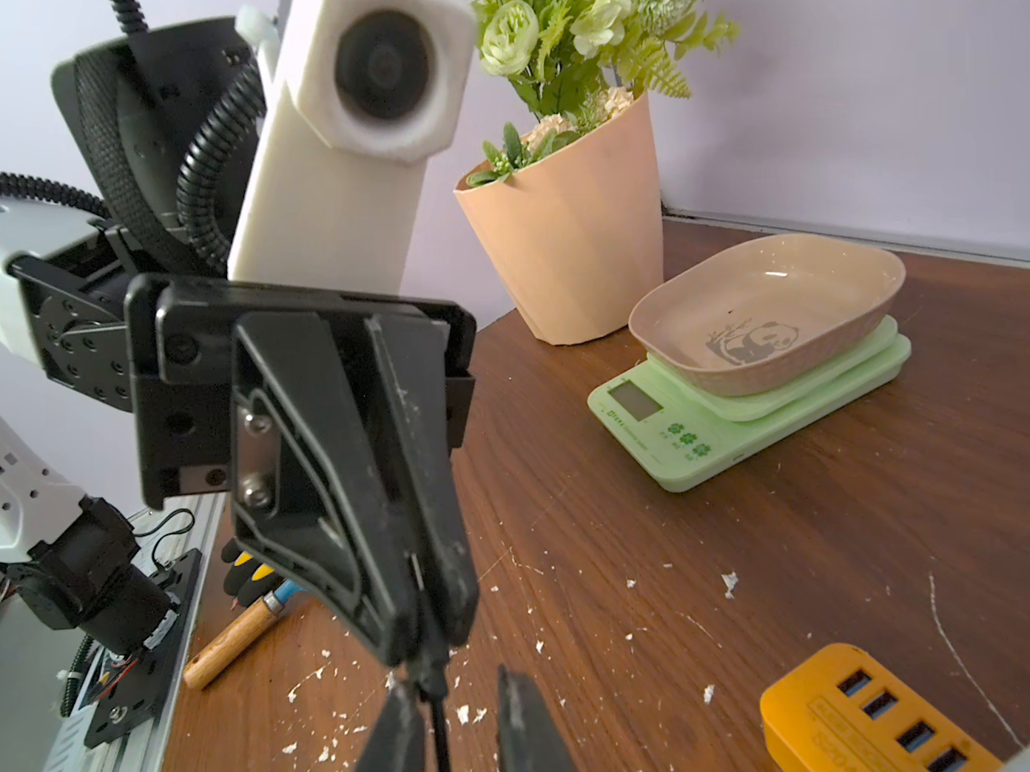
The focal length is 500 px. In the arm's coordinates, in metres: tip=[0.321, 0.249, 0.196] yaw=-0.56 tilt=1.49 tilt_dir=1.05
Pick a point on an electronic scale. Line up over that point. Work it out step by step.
Electronic scale: pixel (749, 407)
Spot straight below the gripper: (449, 711)
Gap right in the image ≈ 0.148 m
Gap up in the image ≈ 0.227 m
Image right, in the arm's axes = (cos(yaw), sin(yaw)) = (cos(-0.56), sin(-0.56)) = (0.847, -0.531)
Image up, in the arm's axes = (-sin(yaw), cos(yaw)) = (0.531, 0.847)
Move = gap right · image right + gap up · image up = 0.148 · (0.847, -0.531) + 0.227 · (0.531, 0.847) = (0.246, 0.114) m
New position = tip + move = (0.321, 0.249) + (0.246, 0.114) = (0.567, 0.363) m
Distance to move = √(0.246² + 0.114²) = 0.271 m
Lined up before the move (within 0.02 m)? 0.271 ≥ 0.02, so no
